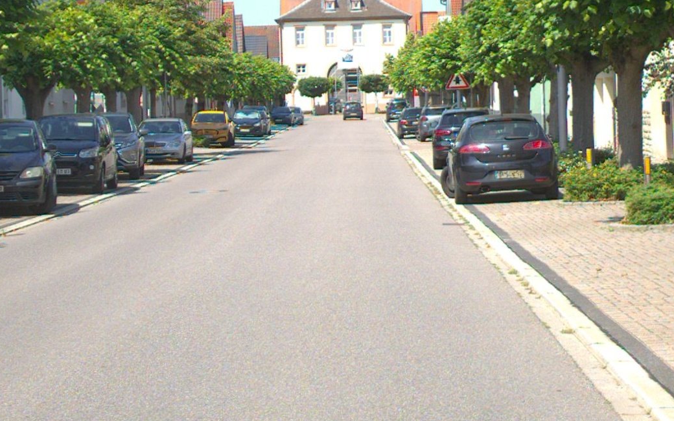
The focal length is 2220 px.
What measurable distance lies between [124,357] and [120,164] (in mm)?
32081

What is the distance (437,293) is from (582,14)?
9957 mm

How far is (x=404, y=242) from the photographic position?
1025 inches

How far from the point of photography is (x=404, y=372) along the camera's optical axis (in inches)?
520

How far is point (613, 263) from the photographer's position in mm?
21236

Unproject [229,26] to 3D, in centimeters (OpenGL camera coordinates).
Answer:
(-386, 657, -7989)

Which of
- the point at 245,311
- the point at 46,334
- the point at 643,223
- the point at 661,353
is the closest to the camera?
the point at 661,353

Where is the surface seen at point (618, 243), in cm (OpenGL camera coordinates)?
(309, -36, -2427)

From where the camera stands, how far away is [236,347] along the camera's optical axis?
47.4 feet

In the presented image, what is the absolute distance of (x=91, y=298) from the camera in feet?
62.0

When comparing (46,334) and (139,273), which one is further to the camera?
(139,273)

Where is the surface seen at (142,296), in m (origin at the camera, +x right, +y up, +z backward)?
(-1.62, -0.71, -18.50)

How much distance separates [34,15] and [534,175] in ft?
40.3

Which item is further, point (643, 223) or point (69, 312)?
point (643, 223)

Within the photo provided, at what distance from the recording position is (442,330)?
50.8 feet

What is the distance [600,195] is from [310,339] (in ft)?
62.6

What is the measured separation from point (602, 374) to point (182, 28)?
61320 mm

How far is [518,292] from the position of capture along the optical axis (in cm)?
1878

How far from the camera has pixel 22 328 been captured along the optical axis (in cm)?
1619

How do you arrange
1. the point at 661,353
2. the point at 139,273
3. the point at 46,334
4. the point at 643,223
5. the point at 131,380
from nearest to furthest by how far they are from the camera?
the point at 131,380, the point at 661,353, the point at 46,334, the point at 139,273, the point at 643,223

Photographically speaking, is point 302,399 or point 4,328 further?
point 4,328

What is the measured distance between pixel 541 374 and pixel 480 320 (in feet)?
10.4

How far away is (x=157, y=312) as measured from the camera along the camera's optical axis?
17201 mm
